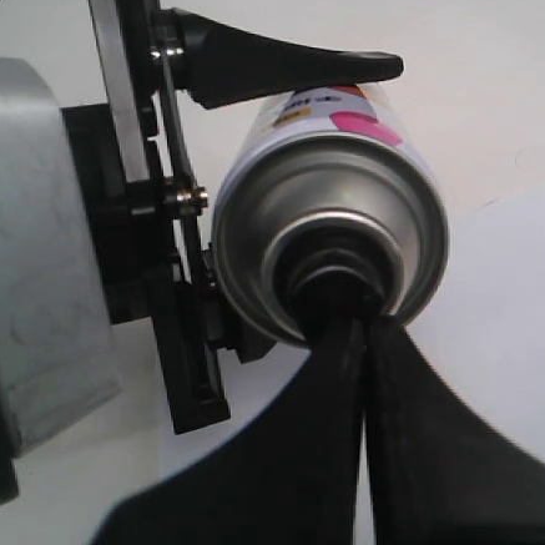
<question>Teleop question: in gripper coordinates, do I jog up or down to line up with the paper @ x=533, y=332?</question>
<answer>Move the gripper down.</answer>
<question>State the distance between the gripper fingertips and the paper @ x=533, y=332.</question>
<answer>183 millimeters in a straight line.</answer>
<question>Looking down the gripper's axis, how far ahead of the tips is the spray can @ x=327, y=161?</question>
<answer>39 millimeters more.</answer>
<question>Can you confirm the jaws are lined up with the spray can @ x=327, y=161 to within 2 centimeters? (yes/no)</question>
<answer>no</answer>
